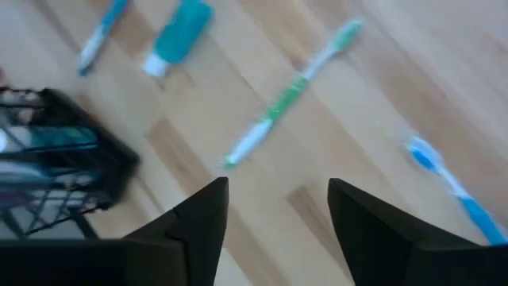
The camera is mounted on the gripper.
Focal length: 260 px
Prompt: Suppose the robot is aiming for the blue-and-white toothbrush near x=427, y=157 but is positioned above the green toothbrush near x=346, y=35 by mistake. To fix this, should it move right or left?
Options: right | left
Response: right

Prompt: Which should a helper touch first if told to work through the objects from right to left in this photo, the green toothbrush near x=346, y=35 or the blue-and-white toothbrush near x=427, y=157?
Options: the blue-and-white toothbrush | the green toothbrush
Response: the blue-and-white toothbrush

